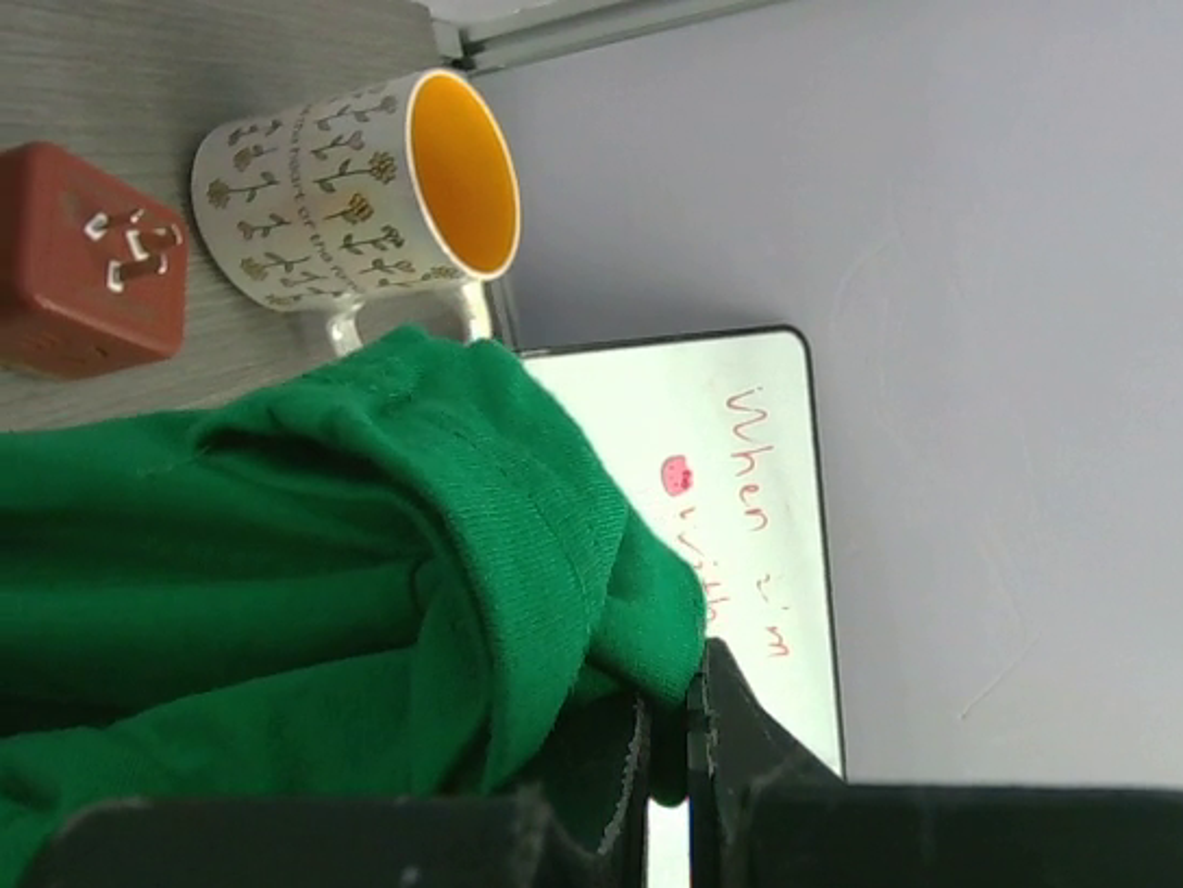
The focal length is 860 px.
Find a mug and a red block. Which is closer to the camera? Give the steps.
Mug: pixel (333, 205), depth ≈ 34.7 cm
Red block: pixel (92, 251), depth ≈ 26.8 cm
Compare the depths: 26.8 < 34.7
Closer to the camera: red block
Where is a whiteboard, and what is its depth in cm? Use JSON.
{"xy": [701, 423], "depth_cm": 61.4}
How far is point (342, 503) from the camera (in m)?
0.12
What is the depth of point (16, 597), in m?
0.13
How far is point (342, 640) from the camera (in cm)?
13.0
